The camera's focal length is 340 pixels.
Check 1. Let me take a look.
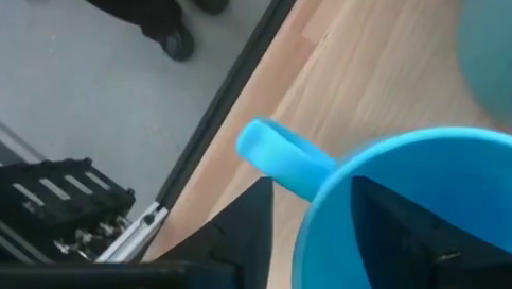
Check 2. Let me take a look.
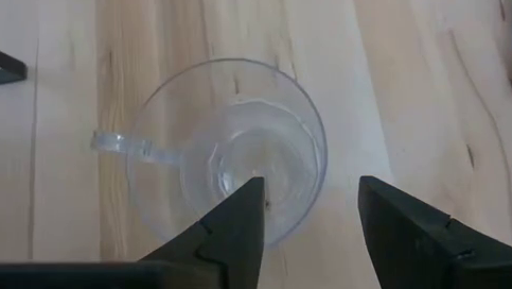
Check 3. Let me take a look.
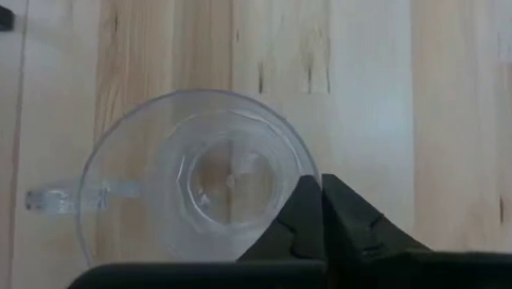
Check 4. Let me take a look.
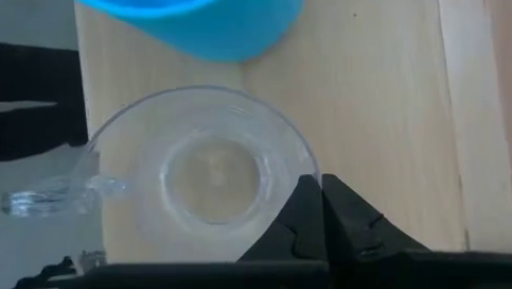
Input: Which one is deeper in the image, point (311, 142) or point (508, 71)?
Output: point (508, 71)
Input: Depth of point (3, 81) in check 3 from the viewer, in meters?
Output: ~0.21 metres
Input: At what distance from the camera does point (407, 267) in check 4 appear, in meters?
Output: ~0.04 metres
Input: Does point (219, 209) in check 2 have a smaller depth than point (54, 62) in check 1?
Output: yes
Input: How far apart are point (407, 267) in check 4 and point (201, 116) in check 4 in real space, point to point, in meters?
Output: ~0.16 metres
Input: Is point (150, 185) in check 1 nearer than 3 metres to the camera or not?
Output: yes
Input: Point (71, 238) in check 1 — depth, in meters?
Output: ~0.43 metres
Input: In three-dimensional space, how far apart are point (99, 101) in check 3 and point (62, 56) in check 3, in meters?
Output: ~0.03 metres
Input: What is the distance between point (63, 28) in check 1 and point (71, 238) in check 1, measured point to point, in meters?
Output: ~1.16 metres
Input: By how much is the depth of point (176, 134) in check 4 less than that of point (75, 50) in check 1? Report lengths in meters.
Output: 1.12 metres
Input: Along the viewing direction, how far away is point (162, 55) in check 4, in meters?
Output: ~0.19 metres
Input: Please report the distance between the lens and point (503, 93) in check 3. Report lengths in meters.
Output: ~0.17 metres
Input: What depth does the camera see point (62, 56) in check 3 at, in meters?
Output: ~0.20 metres
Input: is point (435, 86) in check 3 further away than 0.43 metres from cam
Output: no
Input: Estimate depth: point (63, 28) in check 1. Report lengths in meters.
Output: ~1.32 metres
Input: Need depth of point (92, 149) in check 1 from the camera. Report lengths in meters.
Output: ~1.30 metres
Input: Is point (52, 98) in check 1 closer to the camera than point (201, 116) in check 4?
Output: no
